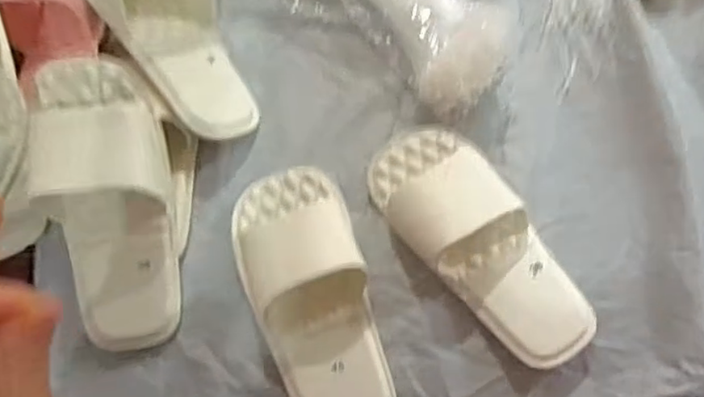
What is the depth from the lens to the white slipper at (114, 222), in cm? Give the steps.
Opposite edges: (90, 55), (114, 353)
Physical size across the line of sight: about 24.1 cm
Apparent size = sqrt((114 - 90)^2 + (353 - 55)^2) = 299 px
Focal length: about 620 px
Depth = focal length * physical size / apparent size = 620 * 24.1 / 299 = 50.0 cm
